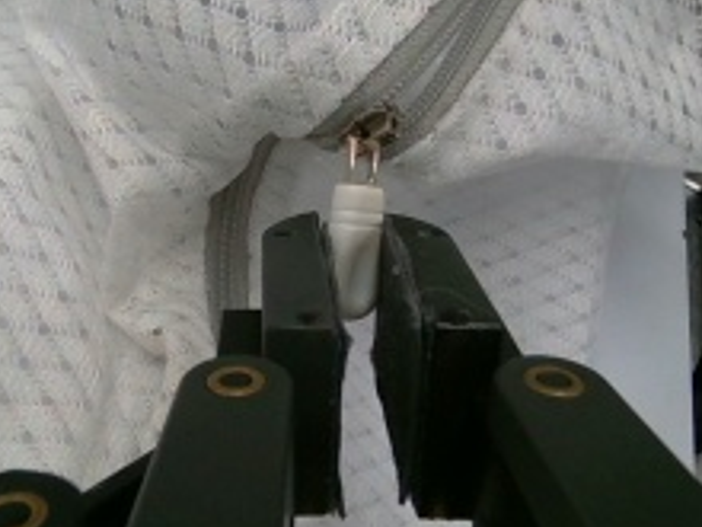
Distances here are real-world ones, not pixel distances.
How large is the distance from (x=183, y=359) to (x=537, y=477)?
74 mm

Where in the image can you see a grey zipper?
[473,39]

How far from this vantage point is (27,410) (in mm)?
118

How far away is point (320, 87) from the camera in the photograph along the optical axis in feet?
0.33

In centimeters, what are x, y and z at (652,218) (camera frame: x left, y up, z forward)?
(-8.9, 1.3, 21.5)

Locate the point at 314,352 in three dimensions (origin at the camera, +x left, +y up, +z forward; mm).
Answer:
(4, -10, 78)

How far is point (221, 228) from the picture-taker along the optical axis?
0.439 ft

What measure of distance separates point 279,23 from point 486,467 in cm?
7.6

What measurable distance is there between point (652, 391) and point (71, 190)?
15.1cm

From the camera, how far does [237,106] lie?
0.10 meters

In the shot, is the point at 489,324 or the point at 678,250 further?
the point at 678,250

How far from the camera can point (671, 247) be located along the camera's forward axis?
0.702 ft

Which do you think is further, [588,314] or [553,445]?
[588,314]

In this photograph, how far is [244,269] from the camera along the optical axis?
0.14 meters

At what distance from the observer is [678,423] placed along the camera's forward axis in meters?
0.19

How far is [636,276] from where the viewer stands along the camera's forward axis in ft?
0.66

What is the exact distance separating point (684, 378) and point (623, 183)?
0.194ft

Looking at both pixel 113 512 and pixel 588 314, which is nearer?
pixel 113 512
